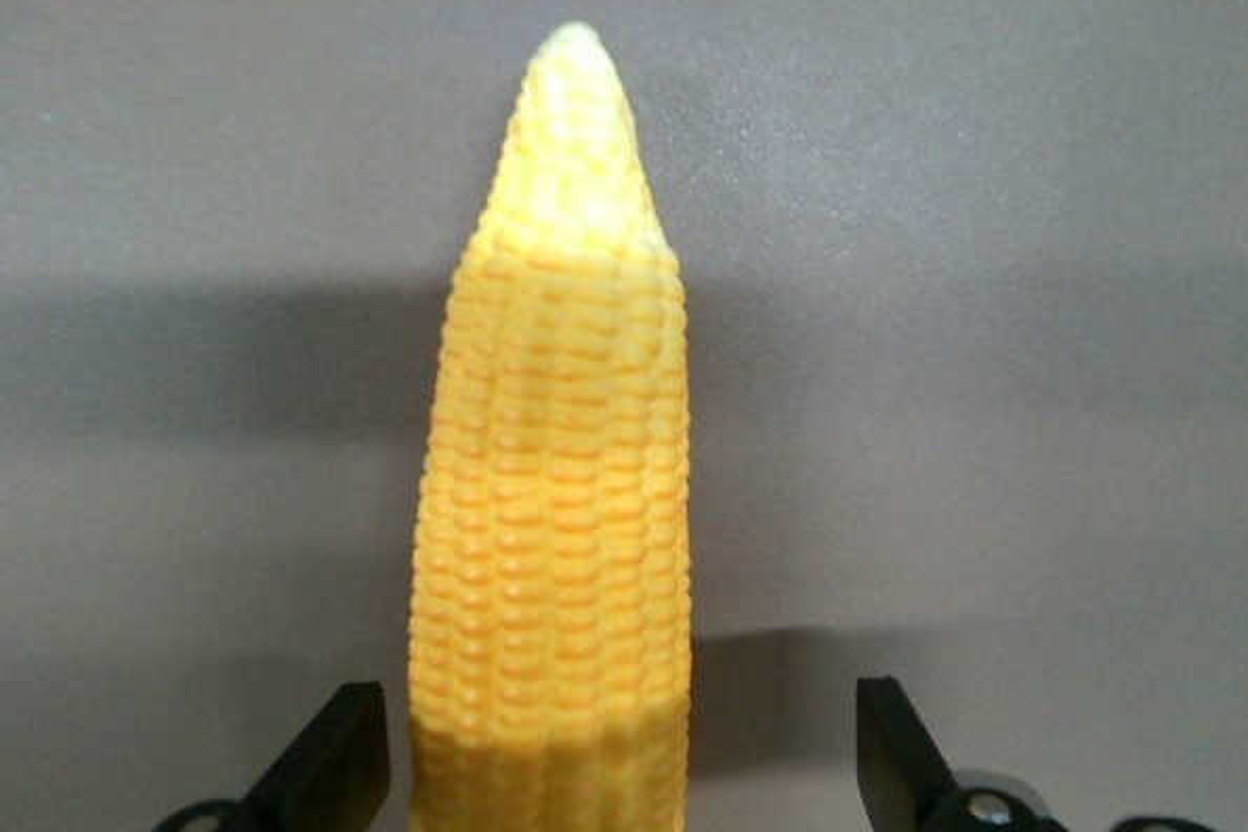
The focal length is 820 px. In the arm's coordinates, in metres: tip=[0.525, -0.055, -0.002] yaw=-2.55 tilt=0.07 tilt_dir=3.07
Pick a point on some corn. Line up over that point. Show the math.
Corn: at (553, 572)
Where the gripper would land: (623, 694)
Offset right in the picture ≈ -0.009 m
Offset up in the picture ≈ 0.040 m
Picture right, in the arm's axes = (cos(yaw), sin(yaw)) = (cos(-2.55), sin(-2.55)) = (-0.830, -0.558)
Picture up, in the arm's axes = (-sin(yaw), cos(yaw)) = (0.558, -0.830)
Move = offset right × picture right + offset up × picture up = -0.009 × (-0.830, -0.558) + 0.040 × (0.558, -0.830) = (0.030, -0.028) m
New position = tip + move = (0.525, -0.055) + (0.030, -0.028) = (0.555, -0.083) m
Distance to move = √(0.030² + (-0.028)²) = 0.041 m
Already lined up (within 0.02 m)? 0.041 ≥ 0.02, so no
